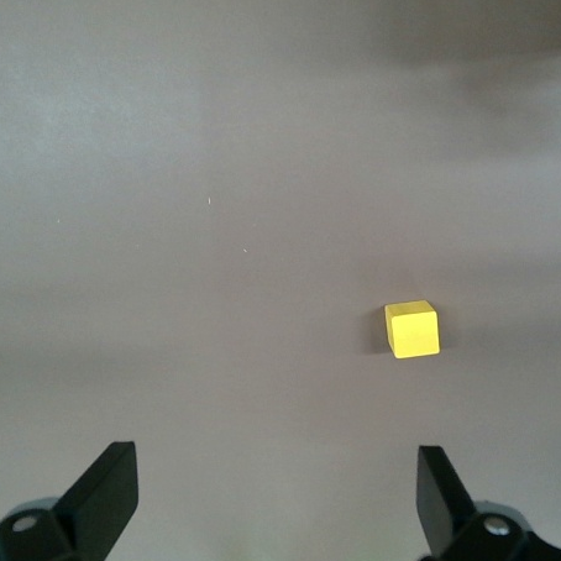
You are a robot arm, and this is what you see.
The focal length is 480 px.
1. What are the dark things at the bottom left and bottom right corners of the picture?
The black gripper's fingers
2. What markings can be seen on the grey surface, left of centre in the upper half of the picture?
There are a couple of tiny white specks on the otherwise plain surface.
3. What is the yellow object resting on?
A plain grey surface
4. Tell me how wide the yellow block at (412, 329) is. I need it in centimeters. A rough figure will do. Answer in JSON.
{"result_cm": 6}
